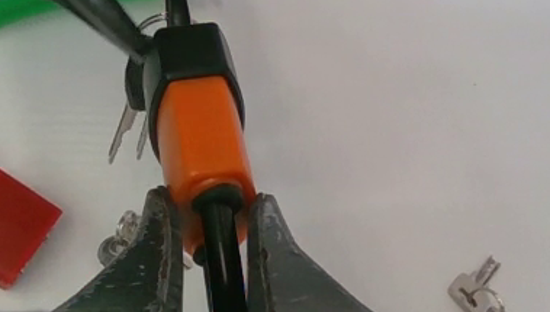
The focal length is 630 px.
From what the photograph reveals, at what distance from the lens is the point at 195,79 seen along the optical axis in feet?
0.458

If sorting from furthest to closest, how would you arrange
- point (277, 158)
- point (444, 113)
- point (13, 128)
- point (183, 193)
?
point (444, 113)
point (277, 158)
point (13, 128)
point (183, 193)

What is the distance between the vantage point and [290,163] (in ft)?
1.014

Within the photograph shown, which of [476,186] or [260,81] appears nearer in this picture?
[260,81]

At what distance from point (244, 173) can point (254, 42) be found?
219mm

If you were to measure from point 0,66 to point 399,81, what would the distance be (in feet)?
0.733

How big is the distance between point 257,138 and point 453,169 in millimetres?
120

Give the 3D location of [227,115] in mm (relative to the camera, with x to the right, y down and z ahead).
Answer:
(-11, -9, 136)

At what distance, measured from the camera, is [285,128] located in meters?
0.318

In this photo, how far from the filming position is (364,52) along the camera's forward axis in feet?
1.229

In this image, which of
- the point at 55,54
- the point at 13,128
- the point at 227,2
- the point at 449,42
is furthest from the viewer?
the point at 449,42

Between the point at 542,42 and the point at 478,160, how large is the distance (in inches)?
5.84

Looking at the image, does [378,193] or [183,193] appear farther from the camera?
[378,193]

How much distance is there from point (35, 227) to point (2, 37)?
0.102 meters

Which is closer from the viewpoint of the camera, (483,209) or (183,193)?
(183,193)

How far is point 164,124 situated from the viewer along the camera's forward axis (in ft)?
0.459

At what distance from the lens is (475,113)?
392mm

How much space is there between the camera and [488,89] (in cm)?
41.0

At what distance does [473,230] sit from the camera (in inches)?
13.47

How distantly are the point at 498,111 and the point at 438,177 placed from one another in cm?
8.4

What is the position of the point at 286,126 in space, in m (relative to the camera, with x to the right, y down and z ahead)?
(0.005, -0.015, 0.319)

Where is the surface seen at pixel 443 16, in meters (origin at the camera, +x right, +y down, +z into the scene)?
(0.113, -0.095, 0.430)

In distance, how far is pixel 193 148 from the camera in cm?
13.1
